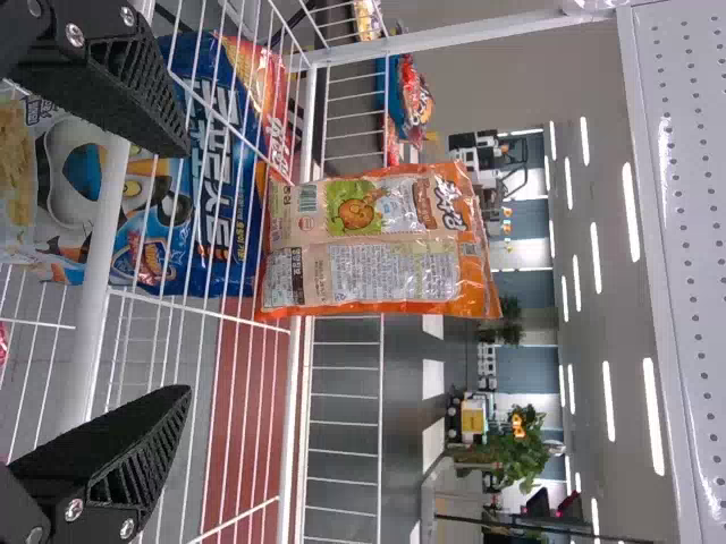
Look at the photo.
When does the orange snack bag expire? I can't tell its expiry date from this photo.
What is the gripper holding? Nothing, it looks open and empty
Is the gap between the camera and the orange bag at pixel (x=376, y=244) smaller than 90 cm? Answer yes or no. Yes.
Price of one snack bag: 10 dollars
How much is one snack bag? One snack bag costs 10 dollars.
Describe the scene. The view is turned sideways and shows packaged foods on white wire shelves, including an orange bag and a blue bag with a cartoon character. Two black gripper fingers reach in from one edge. Behind the shelves is a large room with bright ceiling lights and green plants.
